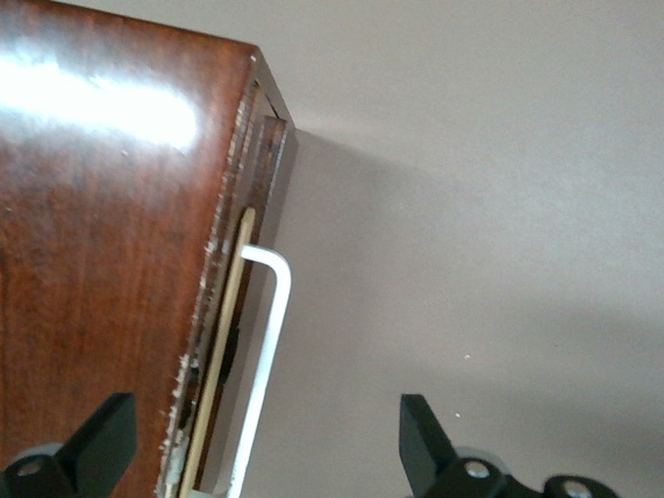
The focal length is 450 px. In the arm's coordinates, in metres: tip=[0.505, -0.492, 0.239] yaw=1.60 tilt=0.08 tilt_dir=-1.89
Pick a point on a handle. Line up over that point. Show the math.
Handle: at (265, 347)
Spot straight below the gripper: (305, 298)
Error right in the picture ≈ -0.014 m
Error up in the picture ≈ 0.000 m
Picture right, in the arm's axes = (cos(yaw), sin(yaw)) = (cos(1.60), sin(1.60)) = (-0.029, 1.000)
Picture up, in the arm's axes = (-sin(yaw), cos(yaw)) = (-1.000, -0.029)
Move = error right × picture right + error up × picture up = -0.014 × (-0.029, 1.000) + 0.000 × (-1.000, -0.029) = (0.000, -0.014) m
Goal = tip + move = (0.505, -0.492) + (0.000, -0.014) = (0.505, -0.506) m
Distance to move = √(0.000² + (-0.014)²) = 0.014 m
Already lined up (within 0.02 m)? 0.014 < 0.02, so yes
